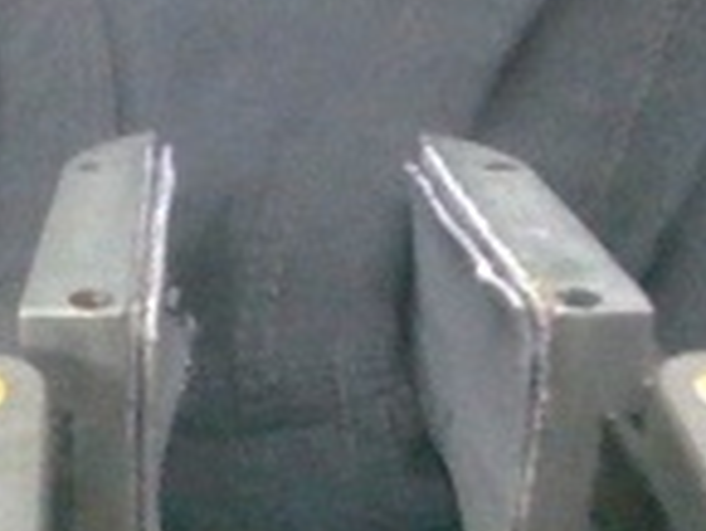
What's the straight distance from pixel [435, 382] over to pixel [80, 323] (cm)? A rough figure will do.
4
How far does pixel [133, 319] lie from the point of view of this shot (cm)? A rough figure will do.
7
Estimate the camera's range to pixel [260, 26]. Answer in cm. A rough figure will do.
15
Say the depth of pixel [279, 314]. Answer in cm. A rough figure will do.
11
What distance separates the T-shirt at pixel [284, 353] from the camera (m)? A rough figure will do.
0.11
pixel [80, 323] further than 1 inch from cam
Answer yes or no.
yes
